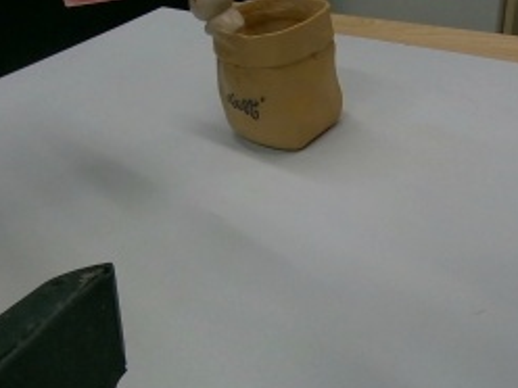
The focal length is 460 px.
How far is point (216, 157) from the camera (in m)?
0.315
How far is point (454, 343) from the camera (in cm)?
17.8
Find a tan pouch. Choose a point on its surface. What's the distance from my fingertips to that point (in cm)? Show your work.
Where the fingertips would meet: at (337, 274), depth ≈ 11.2 cm
Tan pouch: at (276, 65), depth ≈ 26.4 cm
Forward = object depth − fingertip depth = 26.4 − 11.2 = 15.2 cm
Right of the fingertips ≈ -2.4 cm
Down from the fingertips ≈ -11.3 cm
Total distance = √(forward² + right² + down²) = √(15.2² + (-2.4)² + (-11.3)²) = 19.1 cm
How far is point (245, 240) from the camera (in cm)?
24.6
